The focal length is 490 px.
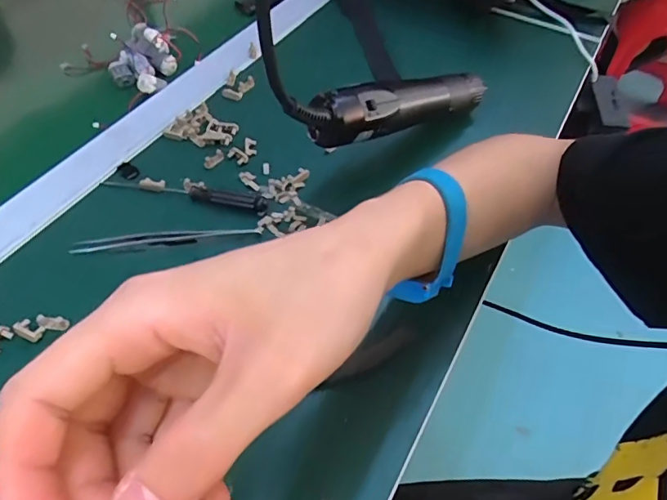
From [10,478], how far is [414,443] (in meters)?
0.216

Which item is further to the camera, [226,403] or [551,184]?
[551,184]

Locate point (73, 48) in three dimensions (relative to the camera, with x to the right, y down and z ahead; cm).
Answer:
(-62.9, -48.8, 119.8)

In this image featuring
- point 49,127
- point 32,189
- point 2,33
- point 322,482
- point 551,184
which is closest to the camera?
point 322,482

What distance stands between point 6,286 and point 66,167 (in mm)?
108

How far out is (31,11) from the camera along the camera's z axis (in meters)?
1.118

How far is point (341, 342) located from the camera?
0.157 meters

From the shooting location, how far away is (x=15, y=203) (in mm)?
374

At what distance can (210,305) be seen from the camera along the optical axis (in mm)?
150

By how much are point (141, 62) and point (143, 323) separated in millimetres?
402

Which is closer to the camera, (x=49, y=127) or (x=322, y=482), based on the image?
(x=322, y=482)

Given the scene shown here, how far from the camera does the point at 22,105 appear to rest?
1246mm

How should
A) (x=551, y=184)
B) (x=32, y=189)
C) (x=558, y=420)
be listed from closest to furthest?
(x=551, y=184), (x=32, y=189), (x=558, y=420)

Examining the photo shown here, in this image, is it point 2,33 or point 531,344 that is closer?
point 531,344

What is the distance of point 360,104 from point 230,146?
0.443ft

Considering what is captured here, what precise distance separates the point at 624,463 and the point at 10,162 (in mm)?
1482

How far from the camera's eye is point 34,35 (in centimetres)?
115.7

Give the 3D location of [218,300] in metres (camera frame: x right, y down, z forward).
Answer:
(-0.035, 0.015, 0.151)

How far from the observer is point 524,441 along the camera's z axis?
1.792 feet

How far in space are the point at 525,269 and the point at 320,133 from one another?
0.267 metres

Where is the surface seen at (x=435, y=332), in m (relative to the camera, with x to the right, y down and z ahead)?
(0.067, 0.055, 0.327)

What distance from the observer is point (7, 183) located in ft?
4.315

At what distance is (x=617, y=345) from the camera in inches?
17.36
